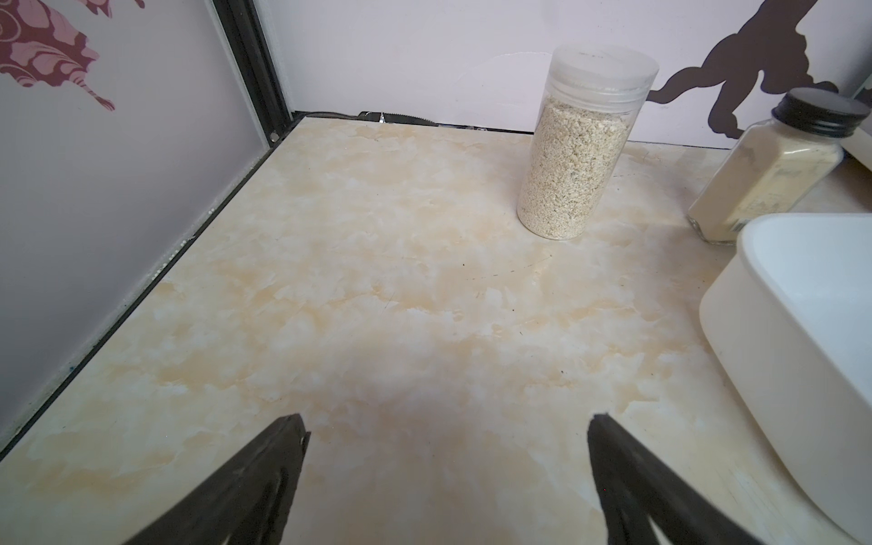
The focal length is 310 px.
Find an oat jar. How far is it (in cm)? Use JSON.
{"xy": [575, 156], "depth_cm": 21.0}
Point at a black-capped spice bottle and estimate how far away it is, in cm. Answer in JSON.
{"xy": [773, 175], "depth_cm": 21.3}
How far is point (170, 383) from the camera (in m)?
0.17
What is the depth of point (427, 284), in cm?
22.5
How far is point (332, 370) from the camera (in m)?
0.18
